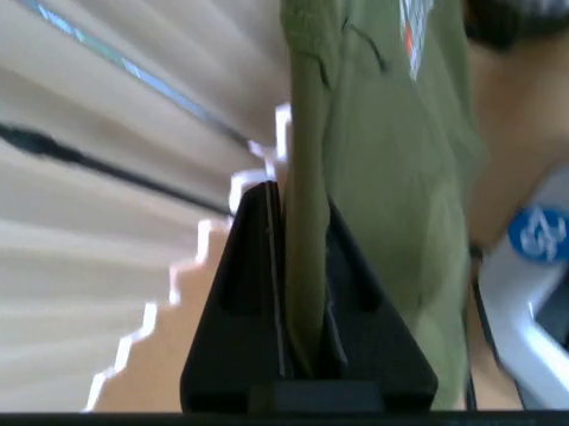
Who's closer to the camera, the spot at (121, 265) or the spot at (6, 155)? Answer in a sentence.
The spot at (6, 155) is nearer.
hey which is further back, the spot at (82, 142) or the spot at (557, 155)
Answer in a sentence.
I think the spot at (557, 155).
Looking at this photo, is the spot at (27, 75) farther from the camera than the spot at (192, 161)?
No
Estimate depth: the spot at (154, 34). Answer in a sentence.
I'd estimate 75.4 centimetres.
